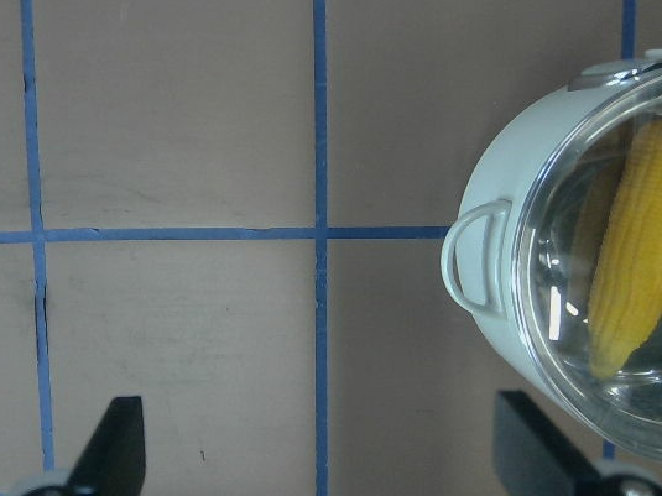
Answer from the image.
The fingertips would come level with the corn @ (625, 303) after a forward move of 21.7 centimetres.
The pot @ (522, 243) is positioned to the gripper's right.
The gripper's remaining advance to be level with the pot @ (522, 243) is 17.4 centimetres.
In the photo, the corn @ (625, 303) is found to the right of the gripper.
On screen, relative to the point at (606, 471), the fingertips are higher.
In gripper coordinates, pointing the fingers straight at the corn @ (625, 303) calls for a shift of 22.5 centimetres right and 3.4 centimetres down.
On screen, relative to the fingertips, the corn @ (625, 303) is higher.
